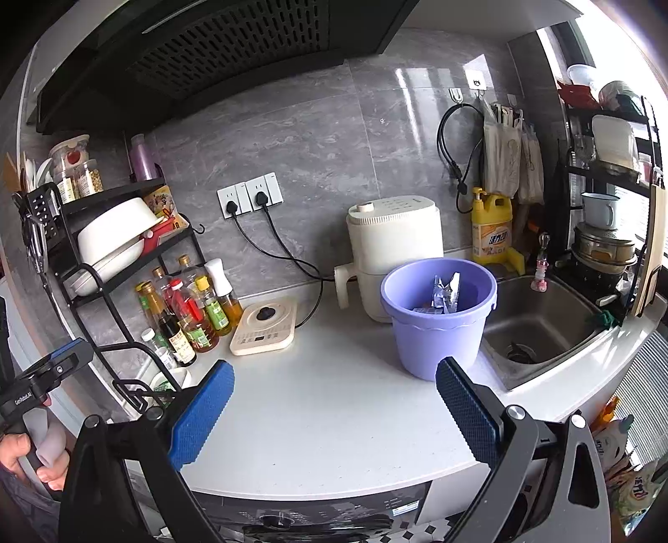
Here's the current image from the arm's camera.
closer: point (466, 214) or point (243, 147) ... Point (243, 147).
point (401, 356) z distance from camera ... 44 centimetres.
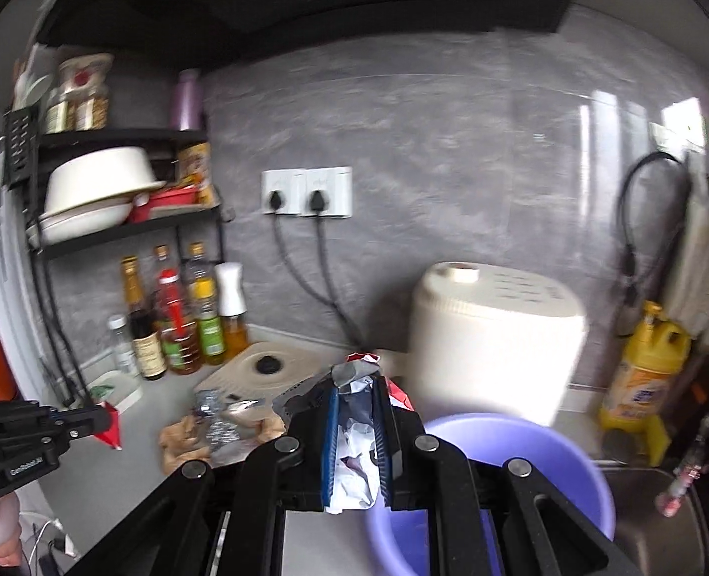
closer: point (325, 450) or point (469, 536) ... Point (469, 536).
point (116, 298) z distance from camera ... 53 centimetres.
